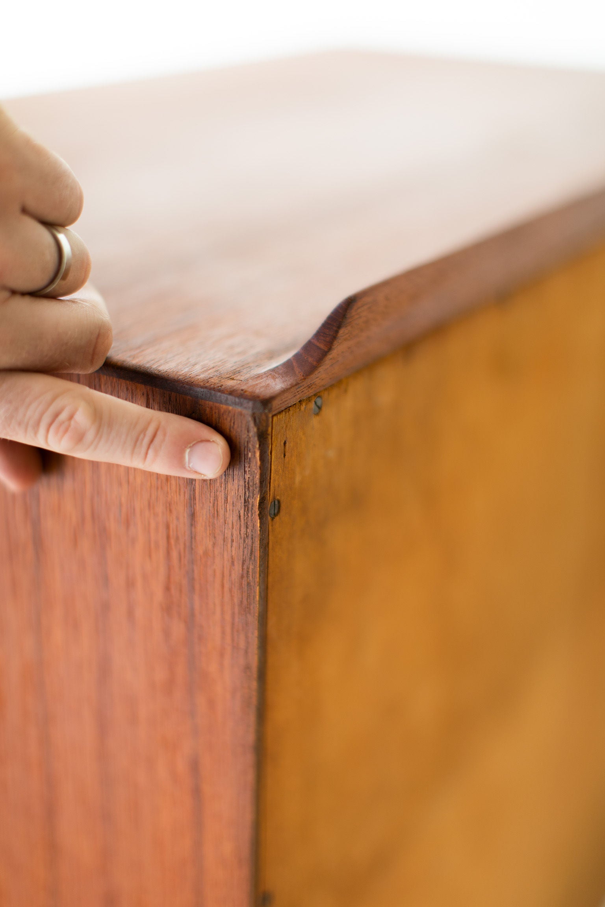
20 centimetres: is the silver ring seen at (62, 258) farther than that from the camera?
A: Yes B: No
A
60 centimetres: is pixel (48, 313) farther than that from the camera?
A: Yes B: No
B
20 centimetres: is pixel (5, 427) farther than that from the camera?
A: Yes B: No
A
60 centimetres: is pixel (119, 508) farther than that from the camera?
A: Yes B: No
B
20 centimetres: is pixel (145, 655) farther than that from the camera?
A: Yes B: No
A
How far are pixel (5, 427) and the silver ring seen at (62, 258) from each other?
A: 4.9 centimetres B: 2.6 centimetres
A
